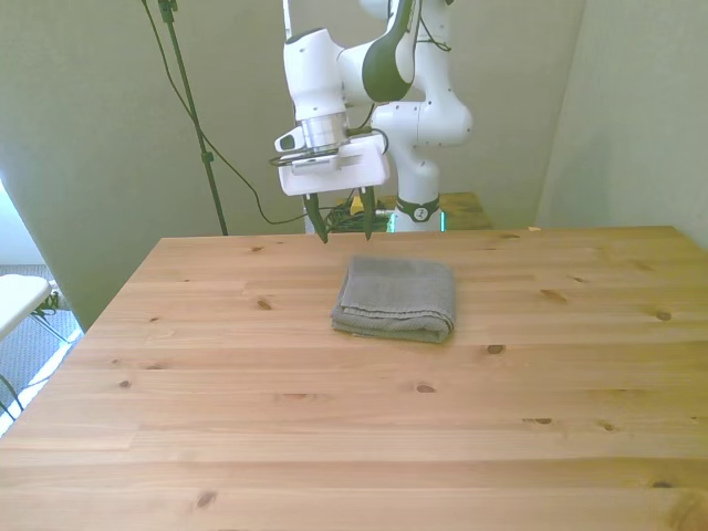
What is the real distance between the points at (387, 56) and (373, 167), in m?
0.17
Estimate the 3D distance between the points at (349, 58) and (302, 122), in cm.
13.2
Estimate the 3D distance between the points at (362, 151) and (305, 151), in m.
0.10
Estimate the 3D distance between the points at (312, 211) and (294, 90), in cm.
21.2
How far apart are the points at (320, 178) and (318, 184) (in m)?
0.01
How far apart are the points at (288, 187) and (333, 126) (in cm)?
14.8
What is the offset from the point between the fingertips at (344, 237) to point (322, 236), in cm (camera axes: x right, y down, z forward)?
-4.2, -0.2, 0.6
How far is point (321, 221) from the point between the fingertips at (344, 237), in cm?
5.2
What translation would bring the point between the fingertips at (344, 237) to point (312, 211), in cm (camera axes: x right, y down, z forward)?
-5.9, -4.6, -0.9
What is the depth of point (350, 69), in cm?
71.8
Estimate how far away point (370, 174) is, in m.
0.73
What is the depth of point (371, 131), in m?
0.71
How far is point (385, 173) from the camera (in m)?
0.73
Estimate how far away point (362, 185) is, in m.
0.75
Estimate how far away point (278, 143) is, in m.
0.76
